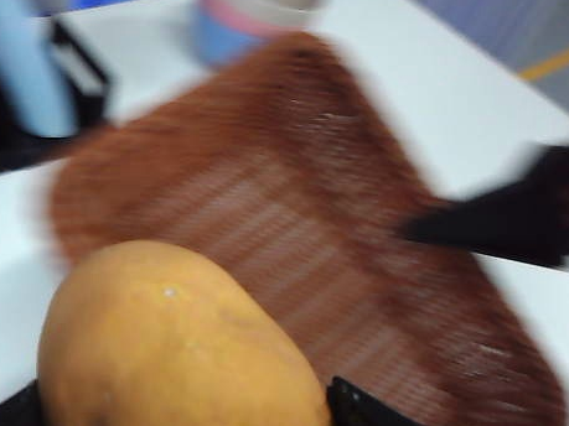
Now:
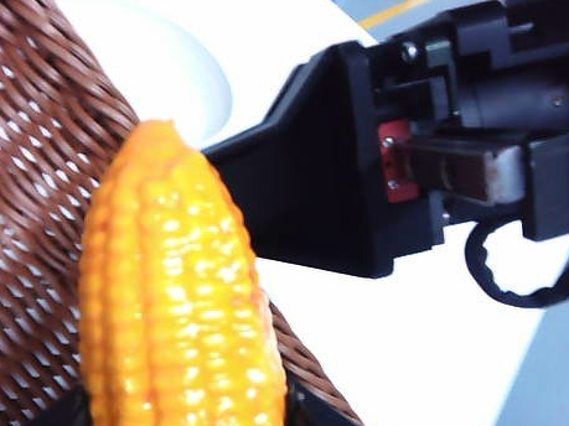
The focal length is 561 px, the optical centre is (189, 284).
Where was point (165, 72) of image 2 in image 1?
hidden
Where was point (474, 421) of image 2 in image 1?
out of view
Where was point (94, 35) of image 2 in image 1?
hidden
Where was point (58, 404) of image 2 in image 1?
on the gripper
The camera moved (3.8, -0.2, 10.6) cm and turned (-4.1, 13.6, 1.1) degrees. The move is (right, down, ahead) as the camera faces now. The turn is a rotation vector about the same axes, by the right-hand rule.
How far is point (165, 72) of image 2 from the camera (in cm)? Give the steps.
In image 1: hidden, so can't triangulate
Estimated depth ≈ 56.9 cm
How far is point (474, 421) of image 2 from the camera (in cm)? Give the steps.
In image 1: out of view, so can't triangulate
Estimated depth ≈ 48.9 cm
